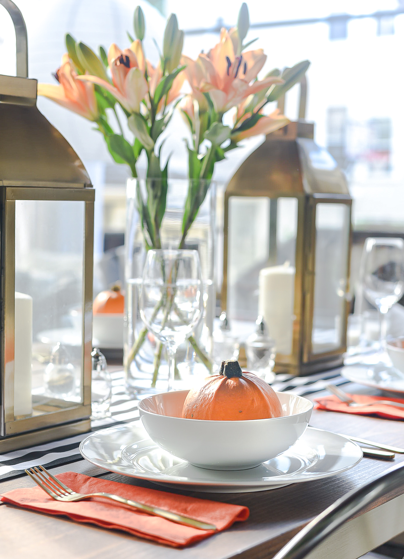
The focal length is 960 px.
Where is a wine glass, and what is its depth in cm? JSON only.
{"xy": [172, 298], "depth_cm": 114.1}
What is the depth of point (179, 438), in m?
0.89
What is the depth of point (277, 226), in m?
1.55
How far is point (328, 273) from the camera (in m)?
1.56
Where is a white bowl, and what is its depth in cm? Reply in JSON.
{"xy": [222, 433], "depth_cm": 87.3}
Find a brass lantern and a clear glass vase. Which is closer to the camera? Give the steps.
Brass lantern: pixel (291, 249), depth ≈ 151.0 cm
Clear glass vase: pixel (134, 287), depth ≈ 128.2 cm
Compare the depths: 128.2 < 151.0
Closer to the camera: clear glass vase
